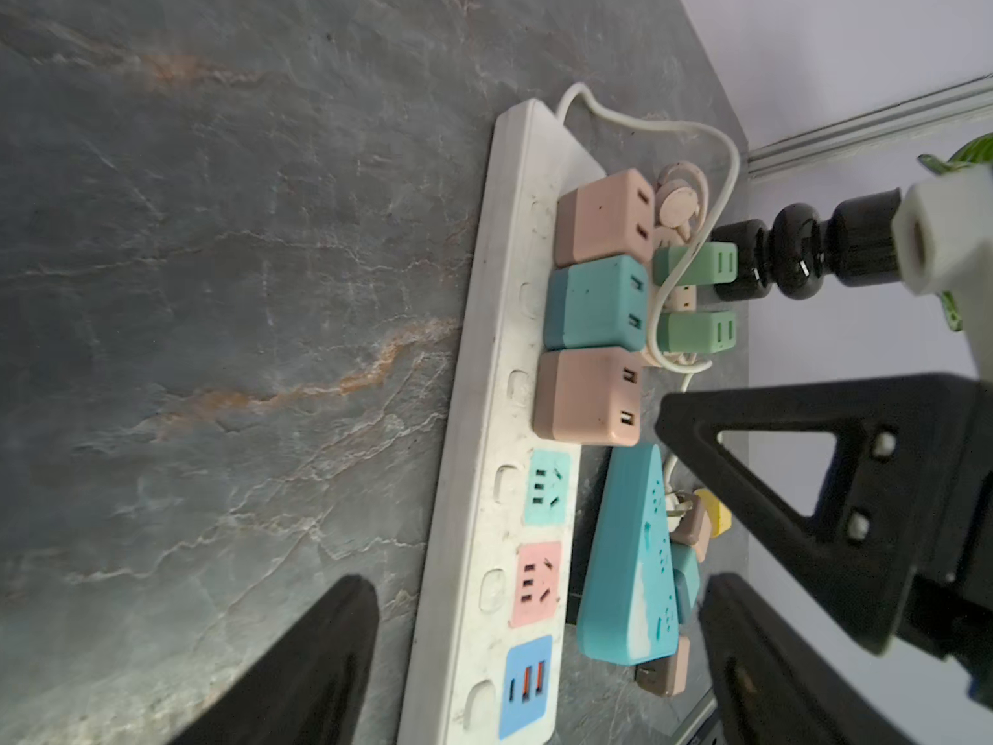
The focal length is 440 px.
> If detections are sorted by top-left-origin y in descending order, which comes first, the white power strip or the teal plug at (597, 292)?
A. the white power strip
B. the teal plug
A. the white power strip
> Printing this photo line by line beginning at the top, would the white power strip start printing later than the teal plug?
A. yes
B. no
A. yes
